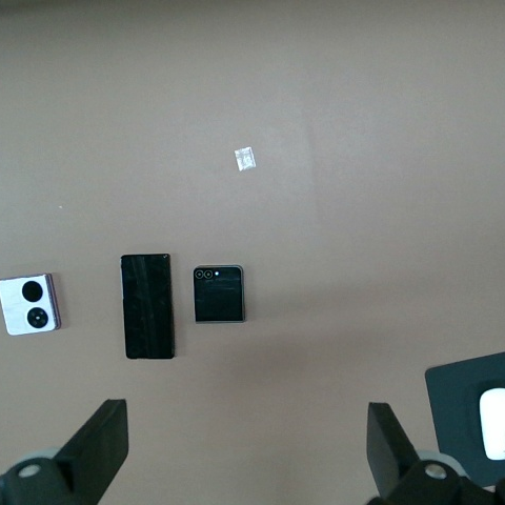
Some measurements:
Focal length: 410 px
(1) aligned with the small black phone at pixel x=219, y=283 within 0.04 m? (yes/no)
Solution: No
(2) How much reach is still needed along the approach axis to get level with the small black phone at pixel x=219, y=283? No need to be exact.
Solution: 43 cm
